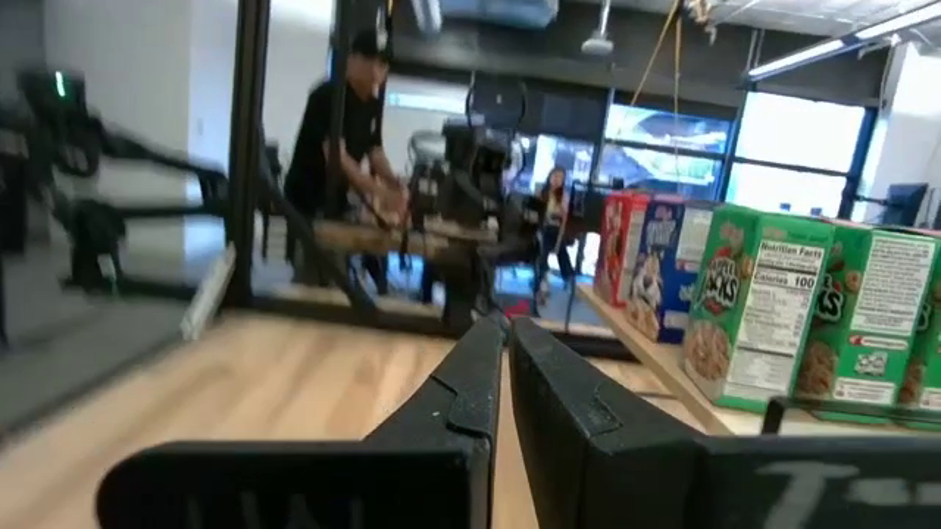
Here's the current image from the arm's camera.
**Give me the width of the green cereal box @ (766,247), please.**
6.9 centimetres

